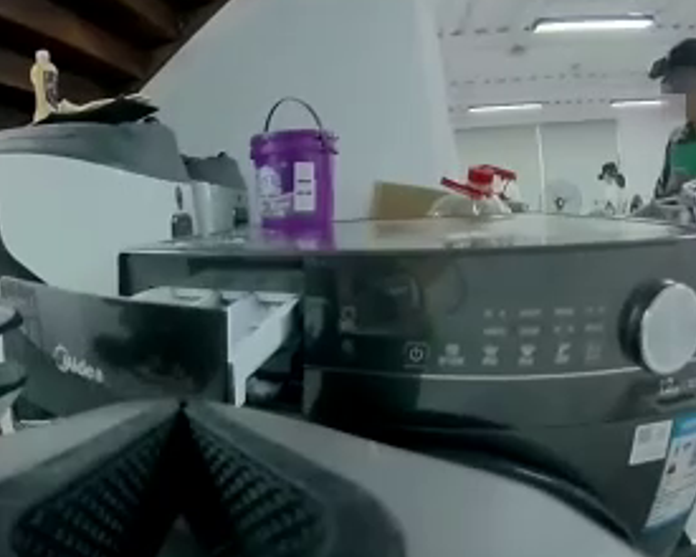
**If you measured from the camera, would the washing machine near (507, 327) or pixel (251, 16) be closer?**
washing machine near (507, 327)

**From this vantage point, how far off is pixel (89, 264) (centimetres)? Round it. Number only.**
52

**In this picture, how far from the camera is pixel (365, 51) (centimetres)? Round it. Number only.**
161

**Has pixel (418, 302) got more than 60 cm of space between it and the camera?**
Nope

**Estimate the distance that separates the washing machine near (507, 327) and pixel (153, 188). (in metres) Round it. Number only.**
0.58

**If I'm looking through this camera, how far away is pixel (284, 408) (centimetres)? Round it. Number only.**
33

